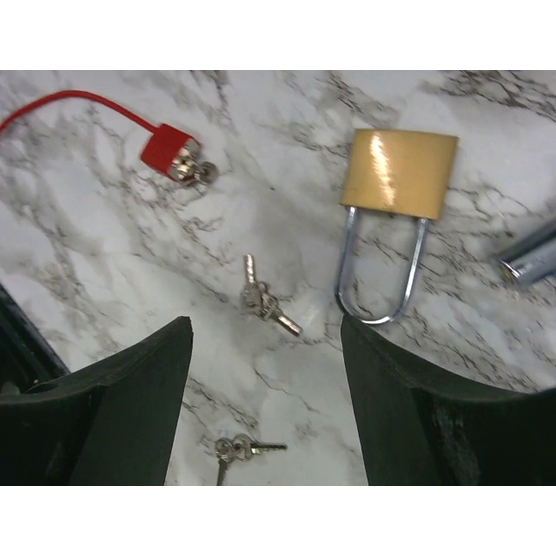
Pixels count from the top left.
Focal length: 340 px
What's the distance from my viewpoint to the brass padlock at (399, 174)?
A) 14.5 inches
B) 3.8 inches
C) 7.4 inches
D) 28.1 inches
C)
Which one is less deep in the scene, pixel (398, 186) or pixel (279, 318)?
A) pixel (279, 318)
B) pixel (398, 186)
B)
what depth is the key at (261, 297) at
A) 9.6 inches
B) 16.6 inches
A)
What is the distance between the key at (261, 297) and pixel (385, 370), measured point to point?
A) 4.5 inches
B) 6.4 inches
B)
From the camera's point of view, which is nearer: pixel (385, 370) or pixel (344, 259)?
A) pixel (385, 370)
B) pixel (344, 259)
A)
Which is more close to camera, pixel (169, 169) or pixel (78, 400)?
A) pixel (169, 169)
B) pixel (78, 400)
B)
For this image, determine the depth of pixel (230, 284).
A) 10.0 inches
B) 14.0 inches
A)
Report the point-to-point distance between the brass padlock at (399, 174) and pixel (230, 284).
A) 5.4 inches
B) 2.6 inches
A)
